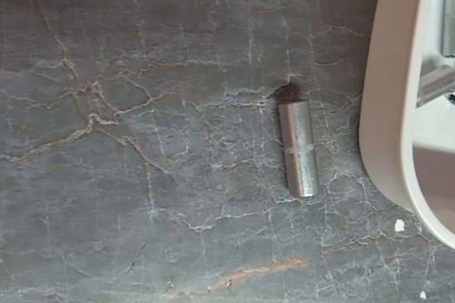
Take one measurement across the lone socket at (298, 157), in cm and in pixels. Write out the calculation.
Actual size ≈ 4.8 cm
Edges: (292, 102), (304, 198)
Apparent size = √((304 − 292)² + (198 − 102)²) = 97 px
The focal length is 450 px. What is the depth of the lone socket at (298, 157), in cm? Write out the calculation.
Depth = focal length × actual size ÷ apparent size = 450 × 4.8 ÷ 97 = 22.3 cm
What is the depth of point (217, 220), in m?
0.24
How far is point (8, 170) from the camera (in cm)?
21.5
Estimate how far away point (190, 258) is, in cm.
23.6
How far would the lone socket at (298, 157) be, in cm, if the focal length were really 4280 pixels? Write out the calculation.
Depth = focal length × actual size ÷ apparent size = 4280 × 4.8 ÷ 97 = 211.8 cm
